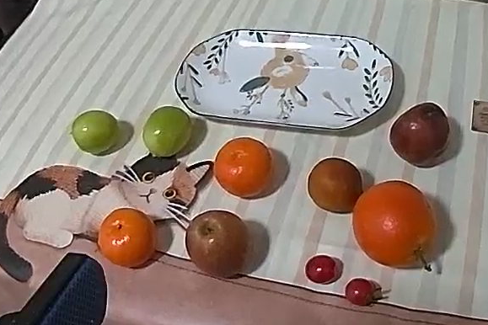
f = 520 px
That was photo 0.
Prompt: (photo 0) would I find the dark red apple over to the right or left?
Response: right

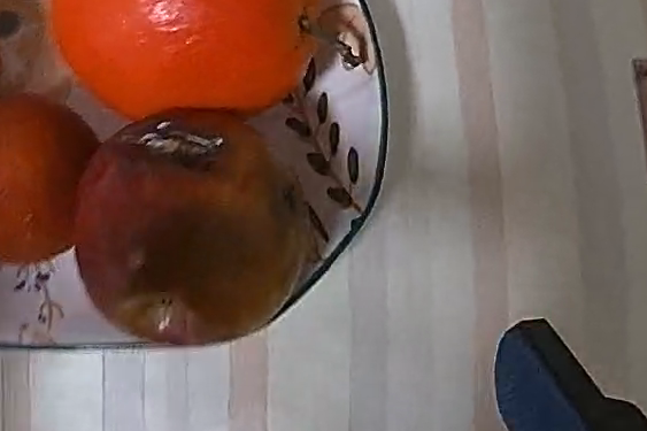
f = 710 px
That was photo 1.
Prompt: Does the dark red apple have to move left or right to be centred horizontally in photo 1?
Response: right

